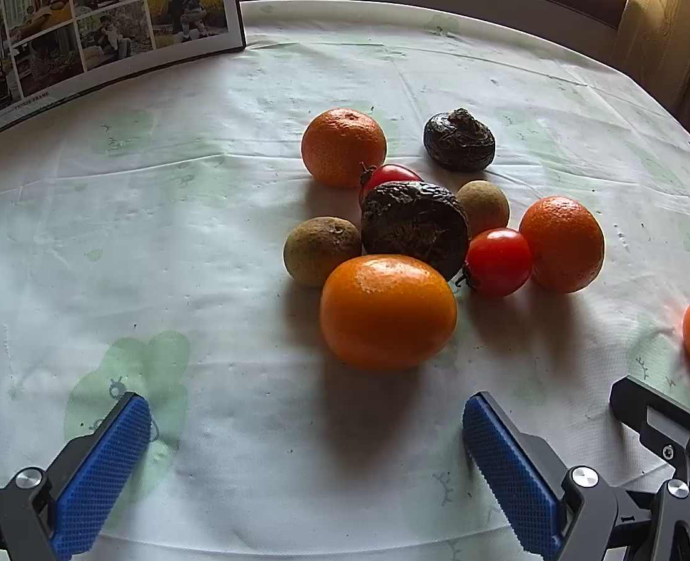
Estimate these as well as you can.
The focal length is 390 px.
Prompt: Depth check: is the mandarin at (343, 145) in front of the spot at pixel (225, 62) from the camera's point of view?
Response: yes

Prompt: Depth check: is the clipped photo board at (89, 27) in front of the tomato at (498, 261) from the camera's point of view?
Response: no

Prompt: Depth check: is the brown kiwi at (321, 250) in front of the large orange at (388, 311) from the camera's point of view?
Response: no

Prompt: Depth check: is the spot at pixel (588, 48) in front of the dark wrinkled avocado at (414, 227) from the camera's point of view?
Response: no

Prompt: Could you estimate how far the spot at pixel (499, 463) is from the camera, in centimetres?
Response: 8.6 cm

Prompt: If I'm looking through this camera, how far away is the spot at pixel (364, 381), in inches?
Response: 4.7 in

